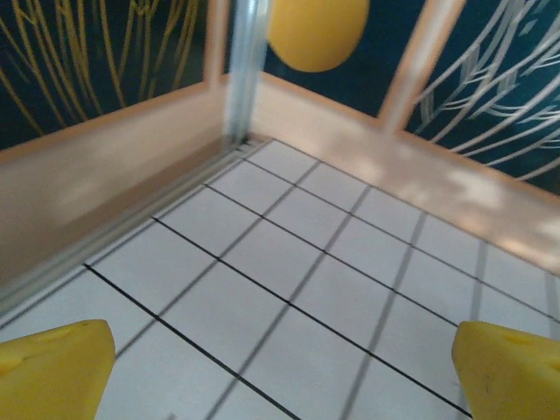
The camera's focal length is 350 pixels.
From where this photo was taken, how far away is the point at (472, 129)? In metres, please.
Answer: 0.482
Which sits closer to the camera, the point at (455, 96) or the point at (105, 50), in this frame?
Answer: point at (105, 50)
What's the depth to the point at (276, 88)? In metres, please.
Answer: 0.601
